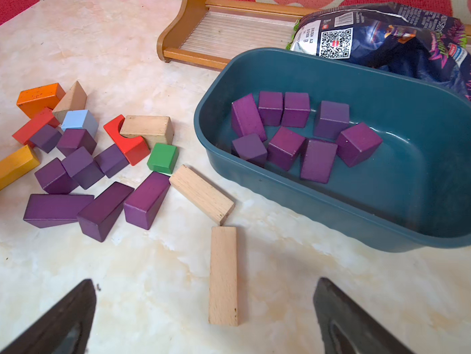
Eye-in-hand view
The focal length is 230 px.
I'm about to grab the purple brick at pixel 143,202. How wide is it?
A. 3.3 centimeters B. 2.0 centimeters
A.
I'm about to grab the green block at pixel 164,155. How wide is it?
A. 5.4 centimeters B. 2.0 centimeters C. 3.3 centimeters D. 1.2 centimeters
C.
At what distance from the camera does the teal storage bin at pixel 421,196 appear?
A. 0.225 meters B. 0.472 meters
A.
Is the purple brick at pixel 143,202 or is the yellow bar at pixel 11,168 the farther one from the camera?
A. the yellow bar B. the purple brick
A.
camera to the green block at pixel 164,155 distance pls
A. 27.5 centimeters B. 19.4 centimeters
A.
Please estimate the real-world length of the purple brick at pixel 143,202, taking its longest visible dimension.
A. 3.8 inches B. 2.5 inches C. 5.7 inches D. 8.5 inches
B.
